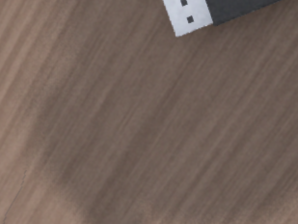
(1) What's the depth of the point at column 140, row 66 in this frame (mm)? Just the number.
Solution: 126
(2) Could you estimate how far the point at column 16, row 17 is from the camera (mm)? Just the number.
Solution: 127
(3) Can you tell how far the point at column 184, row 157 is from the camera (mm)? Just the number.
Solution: 129
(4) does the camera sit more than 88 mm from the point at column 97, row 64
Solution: yep
